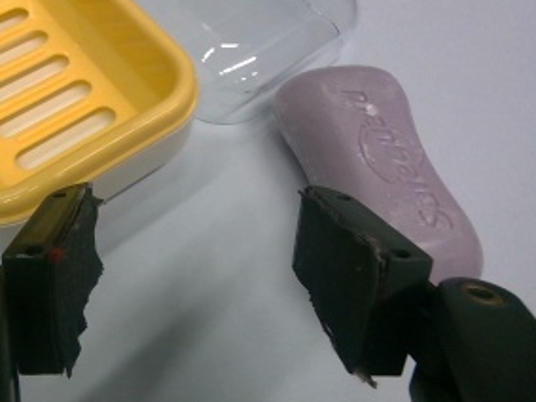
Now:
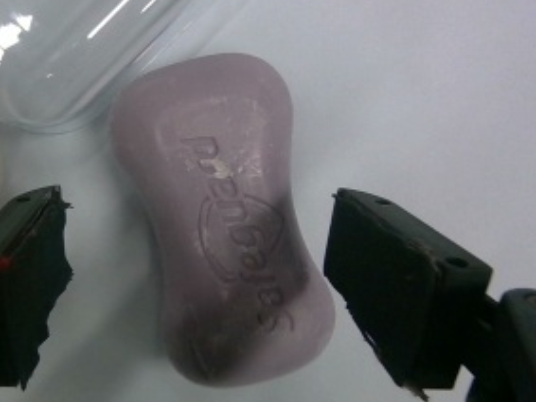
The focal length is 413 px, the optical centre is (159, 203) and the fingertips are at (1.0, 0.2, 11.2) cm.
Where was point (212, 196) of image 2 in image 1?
[367, 125]
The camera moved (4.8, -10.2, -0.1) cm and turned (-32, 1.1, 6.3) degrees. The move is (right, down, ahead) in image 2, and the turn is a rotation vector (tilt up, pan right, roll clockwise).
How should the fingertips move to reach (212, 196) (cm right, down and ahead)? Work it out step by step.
Same point in image 1: (367, 125)
Lens distortion: small
With the camera's turn undone = (367, 125) rotated by (32, -1.1, -6.3) degrees = (400, -210)
Shift in y = -210 - 196 = -406 px
Pixels from centre = -210 - 203 = -413 px
Depth = (focal length × move down - pixels from centre × move ahead) / shift = (413 × (-10.2) - (-413) × (-0.1)) / (-406) = (-4212.6 - 41.3) / (-406) = -4253.9 / (-406) = 10.5 cm
Right of the camera = (x - centre x) × depth / focal length = (212 - 159) × 10.5 / 413 = 1.3 cm
Down from the camera = (y - centre y) × depth / focal length = (196 - 203) × 10.5 / 413 = -0.2 cm
From the fingertips = (right, down, depth) - fingertips = (1.3, -0.2, 10.5) - (1.0, 0.2, 11.2) = (0.3, -0.4, -0.7) cm
Would closing now pinch that exact spot? yes
